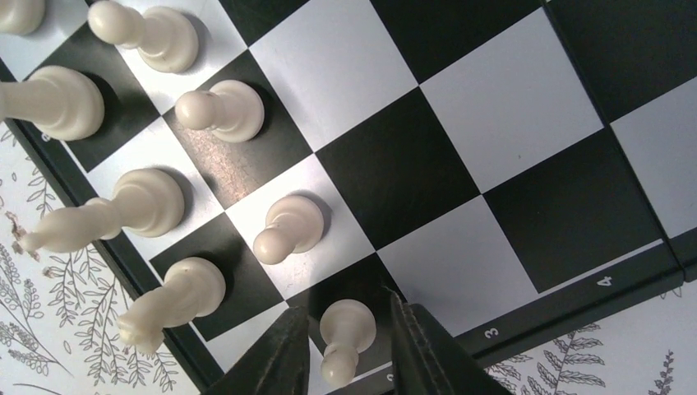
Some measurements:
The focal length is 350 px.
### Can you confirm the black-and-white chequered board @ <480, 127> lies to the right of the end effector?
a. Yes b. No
a. Yes

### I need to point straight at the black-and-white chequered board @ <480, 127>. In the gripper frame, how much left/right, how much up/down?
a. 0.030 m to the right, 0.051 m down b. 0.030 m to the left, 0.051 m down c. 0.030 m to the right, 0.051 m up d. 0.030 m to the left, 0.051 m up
c. 0.030 m to the right, 0.051 m up

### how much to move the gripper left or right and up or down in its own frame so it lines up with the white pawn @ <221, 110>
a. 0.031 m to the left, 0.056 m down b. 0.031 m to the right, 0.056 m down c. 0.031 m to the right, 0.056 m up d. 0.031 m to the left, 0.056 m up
d. 0.031 m to the left, 0.056 m up

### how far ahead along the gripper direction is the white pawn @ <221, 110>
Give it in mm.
7 mm

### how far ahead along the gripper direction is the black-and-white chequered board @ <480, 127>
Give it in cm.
1.5 cm

